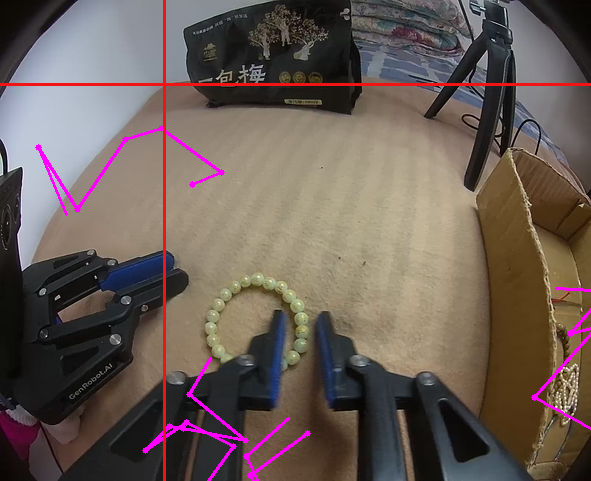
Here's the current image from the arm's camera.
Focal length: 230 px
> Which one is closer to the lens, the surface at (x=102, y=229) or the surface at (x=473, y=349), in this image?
the surface at (x=473, y=349)
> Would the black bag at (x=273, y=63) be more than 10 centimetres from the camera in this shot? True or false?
true
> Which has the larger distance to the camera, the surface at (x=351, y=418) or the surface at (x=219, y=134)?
the surface at (x=219, y=134)
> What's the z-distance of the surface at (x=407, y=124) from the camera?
~20.5 centimetres
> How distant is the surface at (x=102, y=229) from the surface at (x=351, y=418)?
~28.1 centimetres
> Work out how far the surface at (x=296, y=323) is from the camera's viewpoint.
~12.0 centimetres
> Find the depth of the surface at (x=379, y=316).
~11.8 centimetres
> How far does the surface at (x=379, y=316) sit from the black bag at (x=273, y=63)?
~27.9 centimetres
